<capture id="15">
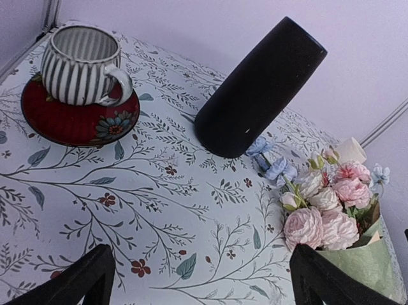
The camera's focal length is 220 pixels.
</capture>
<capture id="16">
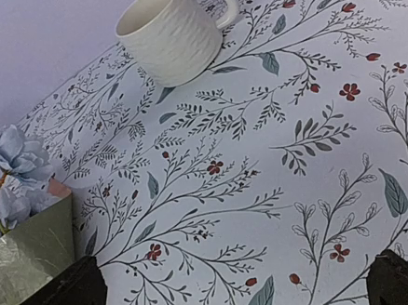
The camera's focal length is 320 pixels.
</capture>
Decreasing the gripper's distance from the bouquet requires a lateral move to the left.
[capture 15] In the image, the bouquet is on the right.
